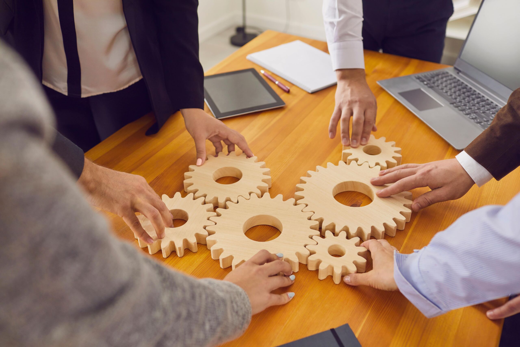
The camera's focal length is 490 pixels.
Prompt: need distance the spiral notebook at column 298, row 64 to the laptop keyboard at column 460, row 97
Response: Approximately 0.411 m.

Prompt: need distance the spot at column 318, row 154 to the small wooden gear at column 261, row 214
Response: Approximately 0.226 m.

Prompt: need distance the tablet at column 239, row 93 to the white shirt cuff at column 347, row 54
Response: Approximately 0.268 m.

